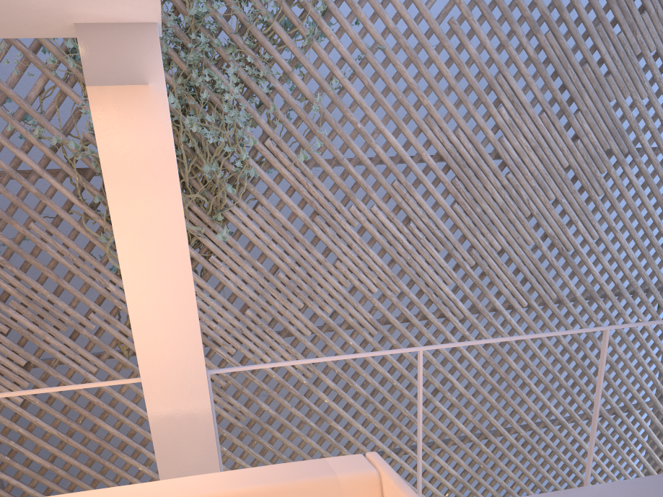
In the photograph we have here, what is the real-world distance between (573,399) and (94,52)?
3.40 metres

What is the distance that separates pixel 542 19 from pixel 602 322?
1632mm

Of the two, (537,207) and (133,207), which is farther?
(537,207)

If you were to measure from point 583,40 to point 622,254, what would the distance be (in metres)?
2.08

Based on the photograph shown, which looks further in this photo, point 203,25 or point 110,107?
point 203,25

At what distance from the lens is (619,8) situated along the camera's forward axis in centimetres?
371

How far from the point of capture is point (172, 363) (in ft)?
4.47

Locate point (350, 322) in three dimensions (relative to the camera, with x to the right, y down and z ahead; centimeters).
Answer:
(10, 36, 322)

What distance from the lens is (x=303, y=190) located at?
3.13 m

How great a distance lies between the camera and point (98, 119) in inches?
52.5

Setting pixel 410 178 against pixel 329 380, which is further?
pixel 410 178

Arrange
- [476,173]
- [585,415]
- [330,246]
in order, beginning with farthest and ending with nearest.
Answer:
[585,415], [476,173], [330,246]

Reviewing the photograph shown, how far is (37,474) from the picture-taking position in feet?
8.73

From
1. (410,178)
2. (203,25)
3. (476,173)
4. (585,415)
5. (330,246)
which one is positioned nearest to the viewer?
(203,25)

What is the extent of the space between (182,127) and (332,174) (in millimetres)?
719

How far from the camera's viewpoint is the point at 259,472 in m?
1.12

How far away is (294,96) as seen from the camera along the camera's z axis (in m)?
3.17

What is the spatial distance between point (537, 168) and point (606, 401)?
1.58 m

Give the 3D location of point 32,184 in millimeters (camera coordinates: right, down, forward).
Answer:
(-1256, -248, 2776)

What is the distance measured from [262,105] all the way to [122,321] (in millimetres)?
1871

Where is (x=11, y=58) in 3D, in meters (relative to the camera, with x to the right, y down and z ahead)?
(-1.84, -1.01, 4.06)

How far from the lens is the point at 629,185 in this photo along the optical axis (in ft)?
12.7

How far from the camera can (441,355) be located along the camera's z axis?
188 inches
